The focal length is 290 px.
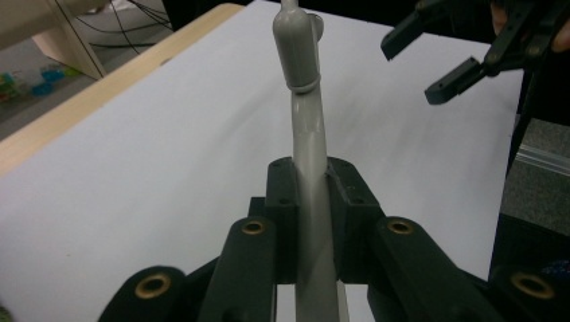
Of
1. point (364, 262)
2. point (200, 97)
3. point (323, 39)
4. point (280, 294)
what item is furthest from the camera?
point (323, 39)

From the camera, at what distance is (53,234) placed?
0.291 m

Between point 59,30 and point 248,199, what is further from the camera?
point 59,30

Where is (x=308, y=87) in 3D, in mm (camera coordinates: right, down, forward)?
(11, -34, 137)

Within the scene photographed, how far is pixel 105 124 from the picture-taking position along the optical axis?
0.387 meters

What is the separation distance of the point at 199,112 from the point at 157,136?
0.207 feet

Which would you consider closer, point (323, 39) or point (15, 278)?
point (15, 278)

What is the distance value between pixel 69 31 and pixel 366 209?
5.395 ft

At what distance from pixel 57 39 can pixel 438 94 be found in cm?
174.3

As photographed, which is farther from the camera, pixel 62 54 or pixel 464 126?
pixel 62 54

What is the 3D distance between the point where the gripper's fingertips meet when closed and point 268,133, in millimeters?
260

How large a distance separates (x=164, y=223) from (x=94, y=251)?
0.221 ft

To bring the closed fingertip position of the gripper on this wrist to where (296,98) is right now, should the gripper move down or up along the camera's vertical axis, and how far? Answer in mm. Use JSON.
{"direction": "up", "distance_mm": 38}

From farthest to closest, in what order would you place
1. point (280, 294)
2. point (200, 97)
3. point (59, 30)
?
point (59, 30) → point (200, 97) → point (280, 294)

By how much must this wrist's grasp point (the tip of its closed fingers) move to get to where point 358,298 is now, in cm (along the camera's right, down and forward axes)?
(5.1, 10.7, 12.8)

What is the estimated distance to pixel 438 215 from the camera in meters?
0.287

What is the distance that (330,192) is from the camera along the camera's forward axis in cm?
9.8

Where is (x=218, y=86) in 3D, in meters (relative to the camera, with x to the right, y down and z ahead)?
(-0.099, -0.110, 0.430)

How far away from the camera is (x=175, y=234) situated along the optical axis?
0.936ft

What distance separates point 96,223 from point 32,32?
4.408 feet

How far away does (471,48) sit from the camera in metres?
0.468

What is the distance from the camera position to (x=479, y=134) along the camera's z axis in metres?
0.350

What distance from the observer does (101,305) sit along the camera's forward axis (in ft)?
0.809

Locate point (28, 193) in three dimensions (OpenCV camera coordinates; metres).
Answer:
(-0.286, 0.037, 0.323)

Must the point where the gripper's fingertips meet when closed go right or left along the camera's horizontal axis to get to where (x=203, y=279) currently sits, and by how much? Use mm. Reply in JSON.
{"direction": "left", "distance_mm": 28}

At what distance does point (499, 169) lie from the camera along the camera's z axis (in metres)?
0.318

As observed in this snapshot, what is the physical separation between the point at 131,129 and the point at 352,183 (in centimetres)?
36.9
